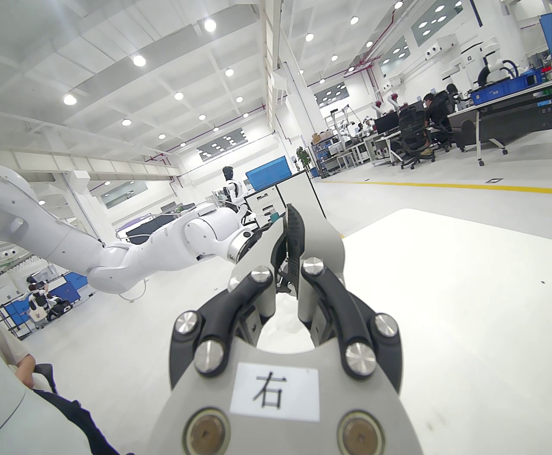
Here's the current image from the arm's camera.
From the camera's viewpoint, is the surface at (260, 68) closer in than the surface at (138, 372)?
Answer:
No.
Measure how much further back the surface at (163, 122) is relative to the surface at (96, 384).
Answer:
About 3.21 metres.
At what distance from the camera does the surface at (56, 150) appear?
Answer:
About 3.70 metres.
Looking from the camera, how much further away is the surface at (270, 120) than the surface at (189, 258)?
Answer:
About 5.61 metres.
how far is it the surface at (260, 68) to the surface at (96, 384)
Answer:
About 5.91 metres.
